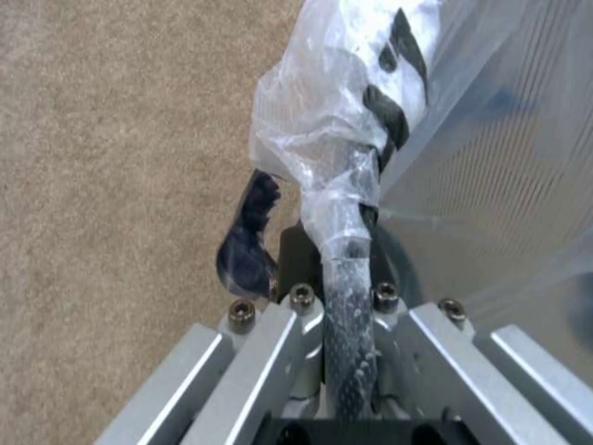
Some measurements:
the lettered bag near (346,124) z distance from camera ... 111 millimeters
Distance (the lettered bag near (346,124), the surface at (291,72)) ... 30 millimeters
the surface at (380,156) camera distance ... 112 millimeters
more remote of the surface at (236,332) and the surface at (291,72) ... the surface at (291,72)
